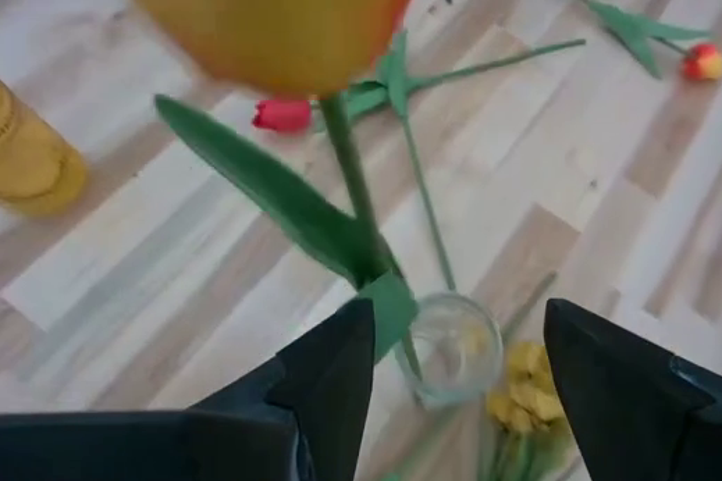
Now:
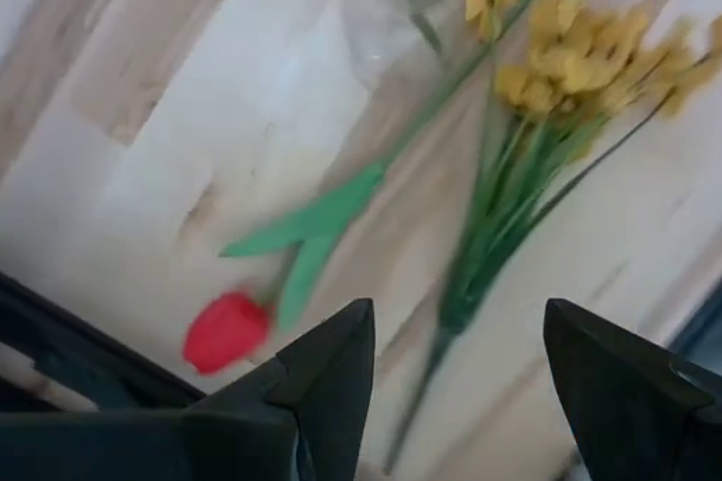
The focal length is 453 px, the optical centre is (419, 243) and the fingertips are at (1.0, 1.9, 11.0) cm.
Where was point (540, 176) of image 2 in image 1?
[529, 480]
